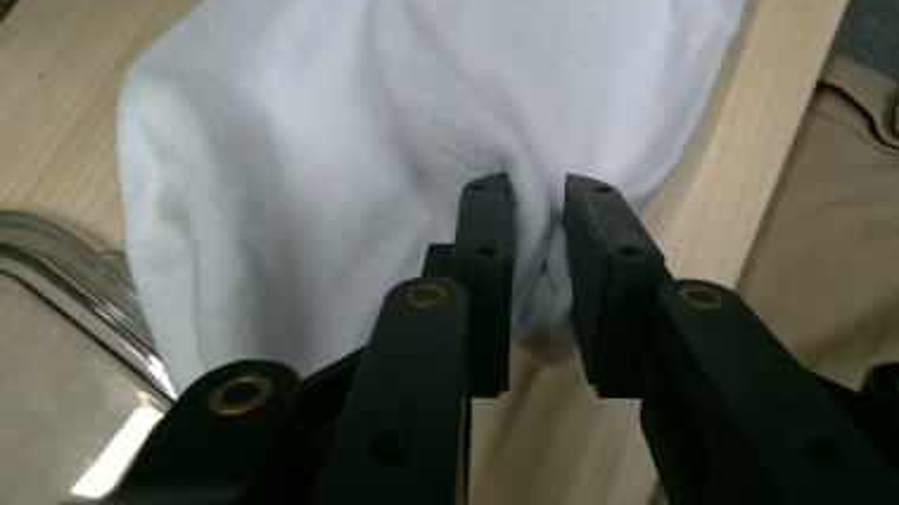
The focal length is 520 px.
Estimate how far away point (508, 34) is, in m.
0.11
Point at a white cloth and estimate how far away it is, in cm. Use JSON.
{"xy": [392, 67], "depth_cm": 10.1}
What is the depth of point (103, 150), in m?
0.11
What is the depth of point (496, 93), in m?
0.10
